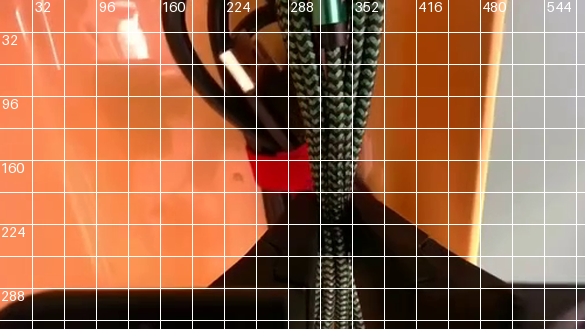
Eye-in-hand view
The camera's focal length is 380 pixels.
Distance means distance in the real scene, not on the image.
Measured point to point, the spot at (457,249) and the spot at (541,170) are 9.0 cm apart.
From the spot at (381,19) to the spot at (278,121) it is 4.2 cm.
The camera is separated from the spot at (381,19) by 7.5 cm.
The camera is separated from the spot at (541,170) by 16.3 cm.
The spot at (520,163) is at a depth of 16.0 cm.
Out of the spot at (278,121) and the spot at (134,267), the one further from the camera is the spot at (134,267).
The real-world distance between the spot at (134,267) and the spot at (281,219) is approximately 9.0 cm.
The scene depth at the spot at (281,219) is 8.6 cm.
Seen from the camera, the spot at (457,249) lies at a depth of 10.3 cm.
